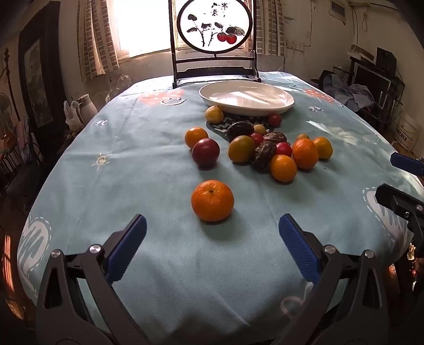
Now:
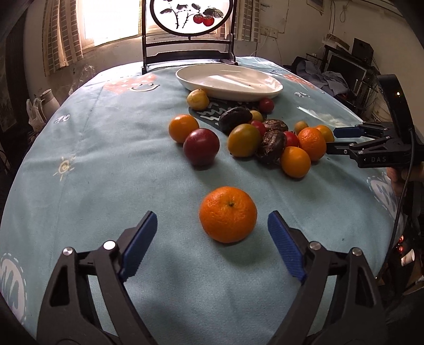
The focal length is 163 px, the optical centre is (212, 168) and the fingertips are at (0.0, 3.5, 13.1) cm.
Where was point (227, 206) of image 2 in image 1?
[208, 192]
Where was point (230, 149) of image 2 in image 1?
[229, 156]
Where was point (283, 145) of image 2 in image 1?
[271, 153]
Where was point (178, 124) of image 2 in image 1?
[191, 134]
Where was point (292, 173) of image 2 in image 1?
[279, 177]
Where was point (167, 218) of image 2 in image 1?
[171, 201]
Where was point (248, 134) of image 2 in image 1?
[244, 143]
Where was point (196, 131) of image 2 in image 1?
[202, 140]
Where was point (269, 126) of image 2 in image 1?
[268, 138]
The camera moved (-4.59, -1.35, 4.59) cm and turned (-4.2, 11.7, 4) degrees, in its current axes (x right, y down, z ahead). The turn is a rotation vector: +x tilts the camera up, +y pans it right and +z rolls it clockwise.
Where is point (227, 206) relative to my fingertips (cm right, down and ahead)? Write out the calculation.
Match in image 1: (208, 192)
Lens distortion: small
With the camera's turn undone = (208, 192) rotated by (4.2, -11.7, -4) degrees = (176, 182)
Disparity in x = 176 - 227 = -51 px
Pixels from centre = 176 - 212 = -36 px
Depth = (focal length × move right - pixels from centre × move ahead) / disparity = (163 × (-4.59) - (-36) × 4.59) / (-51) = (-748.17 - (-165.24)) / (-51) = -582.93 / (-51) = 11.4 cm
Right of the camera = (x - centre x) × depth / focal length = (227 - 212) × 11.4 / 163 = 1.0 cm
Down from the camera = (y - centre y) × depth / focal length = (206 - 168) × 11.4 / 163 = 2.7 cm
From the fingertips = (right, down, depth) - fingertips = (1.0, 2.7, 11.4) - (0.0, 3.5, 13.1) = (1.0, -0.8, -1.7) cm
Between the fingers? maybe
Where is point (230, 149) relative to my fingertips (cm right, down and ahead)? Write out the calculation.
Match in image 1: (229, 156)
Lens distortion: small
With the camera's turn undone = (229, 156) rotated by (4.2, -11.7, -4) degrees = (194, 144)
Disparity in x = 194 - 230 = -36 px
Pixels from centre = 194 - 212 = -18 px
Depth = (focal length × move right - pixels from centre × move ahead) / disparity = (163 × (-4.59) - (-18) × 4.59) / (-36) = (-748.17 - (-82.62)) / (-36) = -665.55 / (-36) = 18.5 cm
Right of the camera = (x - centre x) × depth / focal length = (230 - 212) × 18.5 / 163 = 2.0 cm
Down from the camera = (y - centre y) × depth / focal length = (149 - 168) × 18.5 / 163 = -2.2 cm
From the fingertips = (right, down, depth) - fingertips = (2.0, -2.2, 18.5) - (0.0, 3.5, 13.1) = (2.0, -5.7, 5.4) cm
Between the fingers? no
